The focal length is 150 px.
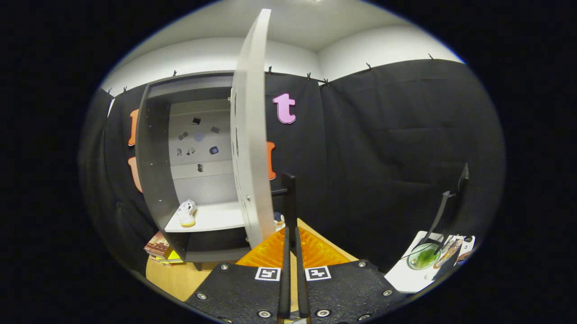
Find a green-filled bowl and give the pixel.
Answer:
[423,258]

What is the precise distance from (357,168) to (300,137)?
511 millimetres

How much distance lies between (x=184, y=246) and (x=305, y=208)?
3.130 ft

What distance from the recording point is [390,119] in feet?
2.441

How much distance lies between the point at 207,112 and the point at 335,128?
3.186 feet

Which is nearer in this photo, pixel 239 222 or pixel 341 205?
pixel 239 222

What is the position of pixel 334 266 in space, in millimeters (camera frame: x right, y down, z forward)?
(25, 68, 67)

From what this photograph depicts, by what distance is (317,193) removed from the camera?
1.213 m

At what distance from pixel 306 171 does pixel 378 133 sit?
0.631 metres

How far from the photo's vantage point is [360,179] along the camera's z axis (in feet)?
3.385

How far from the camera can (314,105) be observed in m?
1.130

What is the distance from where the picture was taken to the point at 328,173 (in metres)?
1.243

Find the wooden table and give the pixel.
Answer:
(176,276)

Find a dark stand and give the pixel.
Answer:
(446,212)

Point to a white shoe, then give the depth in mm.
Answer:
[187,212], 456 mm

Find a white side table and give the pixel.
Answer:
(405, 278)

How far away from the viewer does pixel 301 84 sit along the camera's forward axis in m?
1.064

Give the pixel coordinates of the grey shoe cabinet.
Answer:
[156, 180]

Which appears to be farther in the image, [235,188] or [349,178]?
[349,178]

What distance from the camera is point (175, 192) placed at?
1.904ft

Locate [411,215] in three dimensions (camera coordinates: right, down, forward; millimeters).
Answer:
(762, 349, 666)

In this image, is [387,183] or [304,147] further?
[304,147]

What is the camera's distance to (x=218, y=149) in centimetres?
68.9
